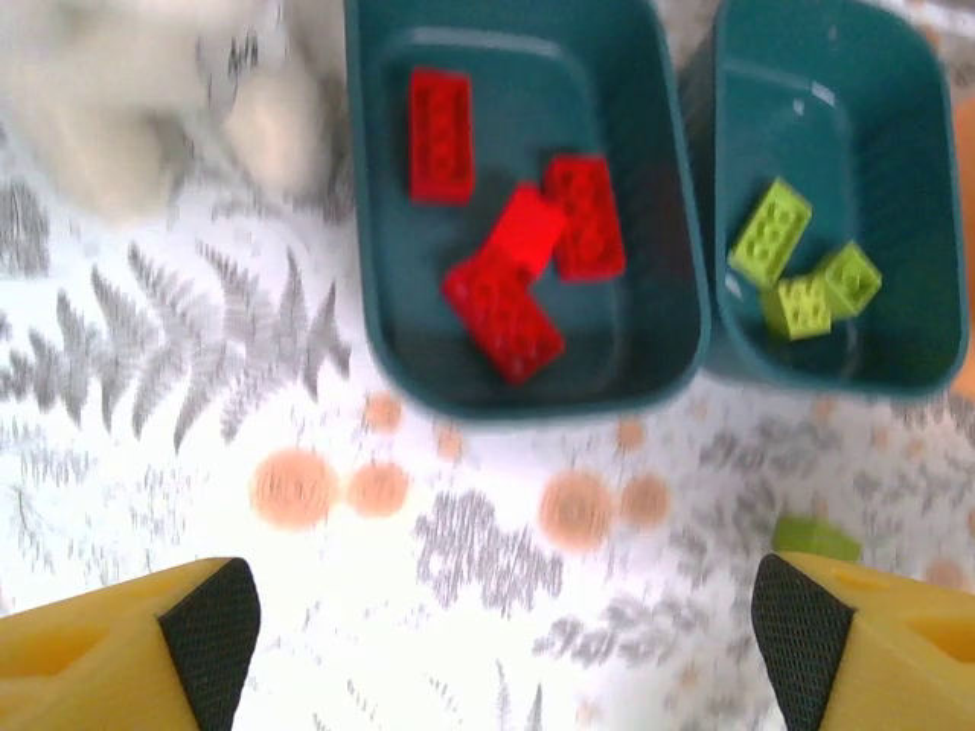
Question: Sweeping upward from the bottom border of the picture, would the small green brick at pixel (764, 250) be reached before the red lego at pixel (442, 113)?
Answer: yes

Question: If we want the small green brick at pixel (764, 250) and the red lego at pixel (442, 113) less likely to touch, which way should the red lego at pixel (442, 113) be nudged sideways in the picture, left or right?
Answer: left

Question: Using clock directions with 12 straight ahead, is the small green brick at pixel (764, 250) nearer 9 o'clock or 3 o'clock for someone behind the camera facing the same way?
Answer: 3 o'clock

